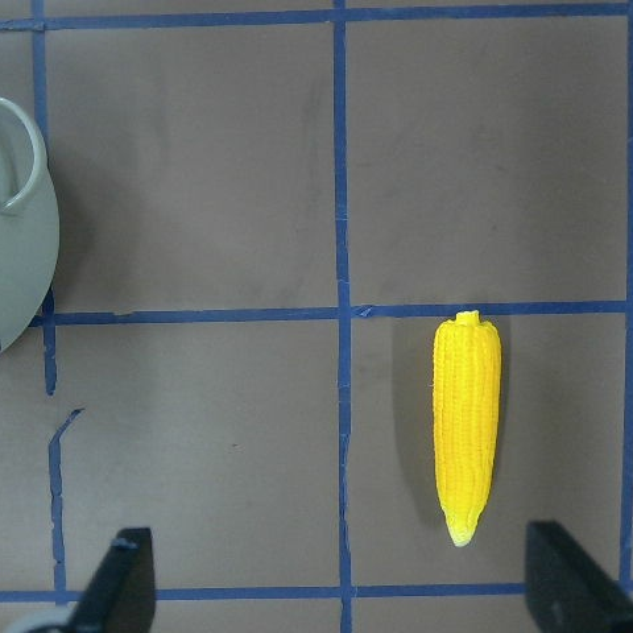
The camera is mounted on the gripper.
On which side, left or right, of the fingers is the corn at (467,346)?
Right.

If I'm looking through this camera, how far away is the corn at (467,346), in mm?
459 mm.

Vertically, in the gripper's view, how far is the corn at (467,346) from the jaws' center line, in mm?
Up: 6 mm.

